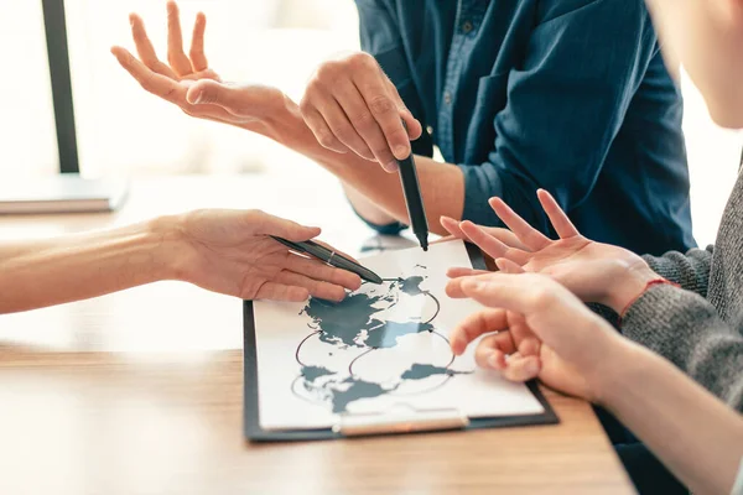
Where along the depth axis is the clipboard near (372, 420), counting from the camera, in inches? Roughly 34.1in.
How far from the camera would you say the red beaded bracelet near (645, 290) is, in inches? Roughly 37.2in.
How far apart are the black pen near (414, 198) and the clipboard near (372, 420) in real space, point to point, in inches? Roughly 10.6in.
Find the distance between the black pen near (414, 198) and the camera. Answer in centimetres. Roughly 106.9cm.
